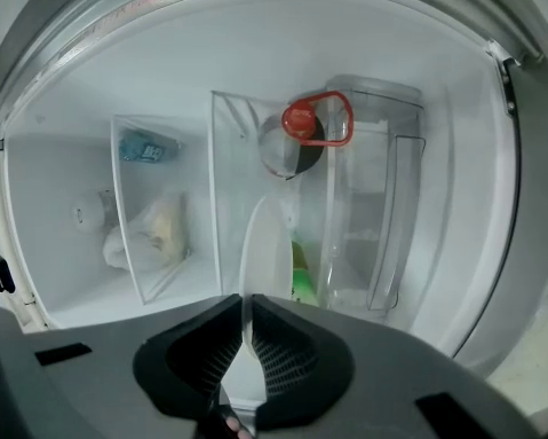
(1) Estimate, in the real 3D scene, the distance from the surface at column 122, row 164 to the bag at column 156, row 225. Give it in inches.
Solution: 9.6 in
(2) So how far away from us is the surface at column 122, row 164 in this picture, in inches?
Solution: 16.5 in
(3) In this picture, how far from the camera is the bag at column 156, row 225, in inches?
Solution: 17.1 in
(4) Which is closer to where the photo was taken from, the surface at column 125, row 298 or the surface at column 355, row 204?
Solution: the surface at column 355, row 204
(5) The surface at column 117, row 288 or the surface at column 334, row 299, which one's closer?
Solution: the surface at column 334, row 299
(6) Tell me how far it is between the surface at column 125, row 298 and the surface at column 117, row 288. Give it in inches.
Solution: 2.4 in
